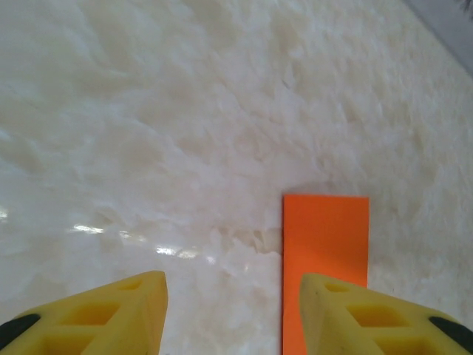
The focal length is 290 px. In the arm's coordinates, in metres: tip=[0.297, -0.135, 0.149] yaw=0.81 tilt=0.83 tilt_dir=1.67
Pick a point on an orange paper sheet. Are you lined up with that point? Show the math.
Orange paper sheet: at (326, 228)
Spot straight below the gripper: (122, 250)
Offset right in the image ~ 0.179 m
Offset up in the image ~ 0.015 m
Image right, in the arm's axes = (cos(yaw), sin(yaw)) = (cos(0.81), sin(0.81)) = (0.689, 0.724)
Image up, in the arm's axes = (-sin(yaw), cos(yaw)) = (-0.724, 0.689)
Move = offset right * image right + offset up * image up = 0.179 * (0.689, 0.724) + 0.015 * (-0.724, 0.689) = (0.112, 0.140) m
New position = tip + move = (0.297, -0.135) + (0.112, 0.140) = (0.409, 0.005) m
Length of the move = sqrt(0.112**2 + 0.140**2) = 0.179 m
Lined up (within 0.02 m)? 0.179 >= 0.02, so no
